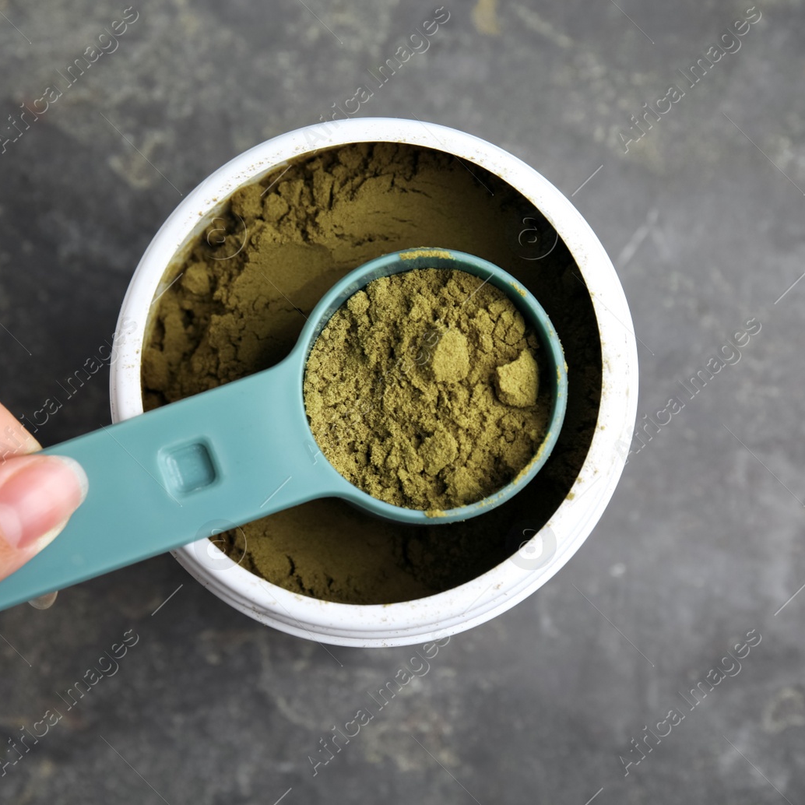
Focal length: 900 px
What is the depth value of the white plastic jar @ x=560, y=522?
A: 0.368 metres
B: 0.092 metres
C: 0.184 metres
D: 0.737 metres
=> C
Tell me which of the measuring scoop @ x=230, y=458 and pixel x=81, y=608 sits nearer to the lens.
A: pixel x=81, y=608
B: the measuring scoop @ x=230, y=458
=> B
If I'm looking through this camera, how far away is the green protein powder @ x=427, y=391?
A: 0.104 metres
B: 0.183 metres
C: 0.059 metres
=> B
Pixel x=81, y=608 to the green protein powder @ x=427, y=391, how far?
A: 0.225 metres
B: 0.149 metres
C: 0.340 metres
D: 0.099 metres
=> B
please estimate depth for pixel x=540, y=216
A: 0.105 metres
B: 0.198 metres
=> B
